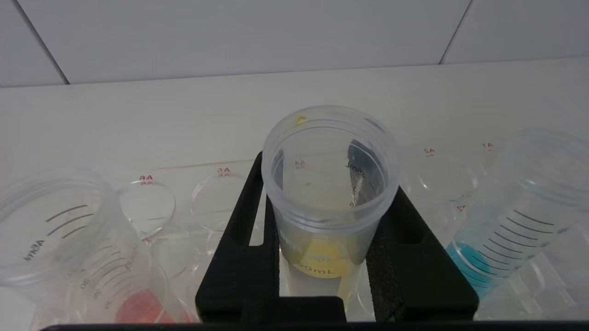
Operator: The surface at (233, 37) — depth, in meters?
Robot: 0.273 meters.
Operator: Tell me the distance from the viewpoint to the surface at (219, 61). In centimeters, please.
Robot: 29.1 centimeters.
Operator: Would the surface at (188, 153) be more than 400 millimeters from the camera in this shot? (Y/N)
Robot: N.
